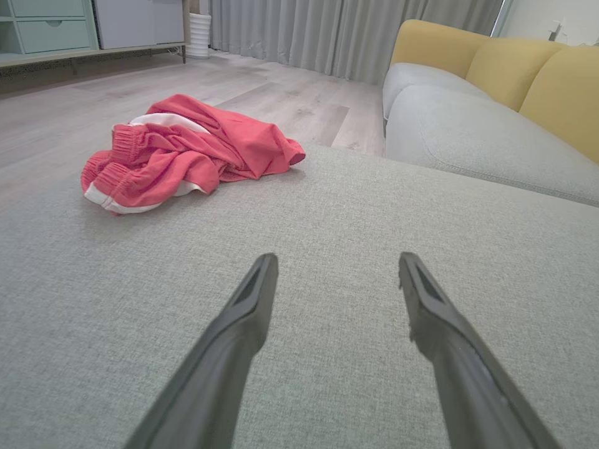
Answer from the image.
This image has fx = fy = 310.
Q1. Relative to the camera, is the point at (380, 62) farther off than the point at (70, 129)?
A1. yes

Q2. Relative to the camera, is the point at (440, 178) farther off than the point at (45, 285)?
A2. yes

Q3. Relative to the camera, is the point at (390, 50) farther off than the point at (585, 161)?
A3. yes

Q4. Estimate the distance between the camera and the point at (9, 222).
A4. 27.1 centimeters

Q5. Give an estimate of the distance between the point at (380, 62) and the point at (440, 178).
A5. 348.3 centimeters

